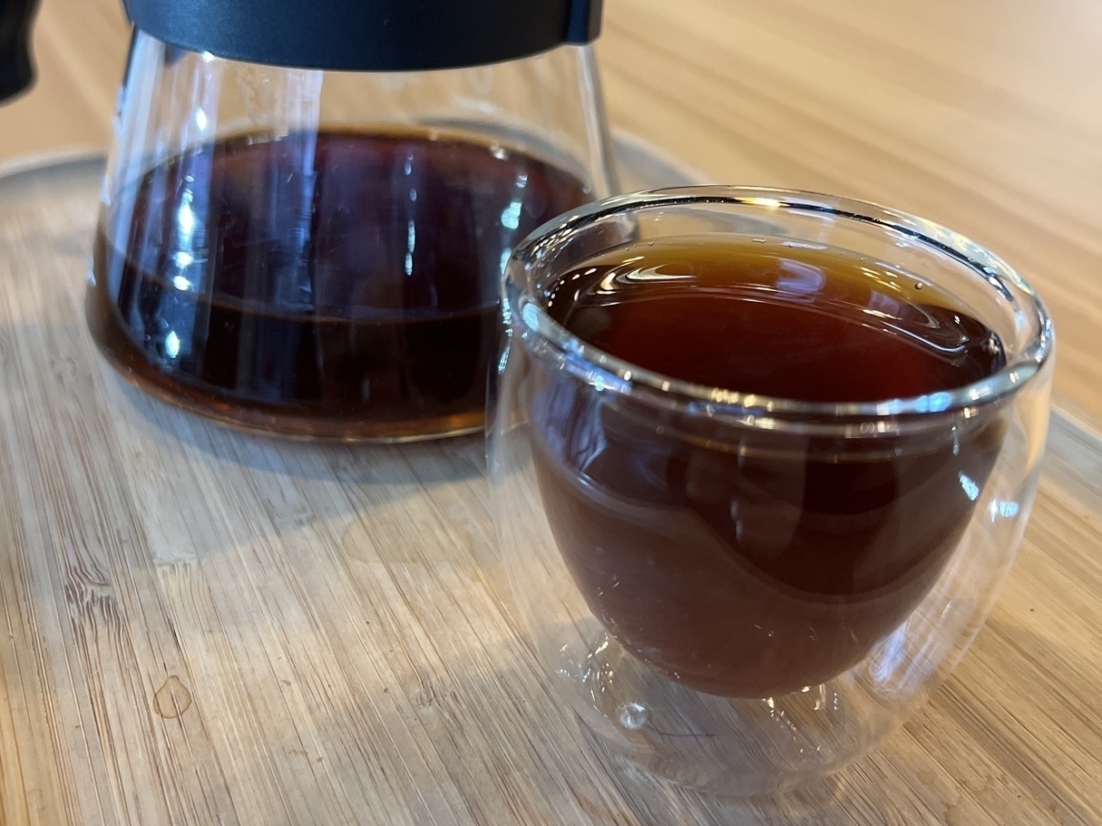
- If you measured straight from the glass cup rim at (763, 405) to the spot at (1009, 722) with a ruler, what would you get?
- 80 mm.
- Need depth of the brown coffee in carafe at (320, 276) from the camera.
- 374 mm.
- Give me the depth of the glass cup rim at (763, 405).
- 282 mm.
